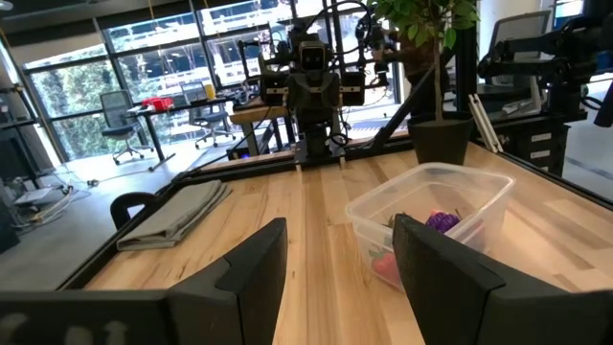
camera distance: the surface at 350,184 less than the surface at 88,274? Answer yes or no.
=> no
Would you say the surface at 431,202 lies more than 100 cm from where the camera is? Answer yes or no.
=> no
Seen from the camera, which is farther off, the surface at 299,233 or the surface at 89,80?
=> surface at 89,80
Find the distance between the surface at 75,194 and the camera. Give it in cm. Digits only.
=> 385.5
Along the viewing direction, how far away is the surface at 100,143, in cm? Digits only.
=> 455.2
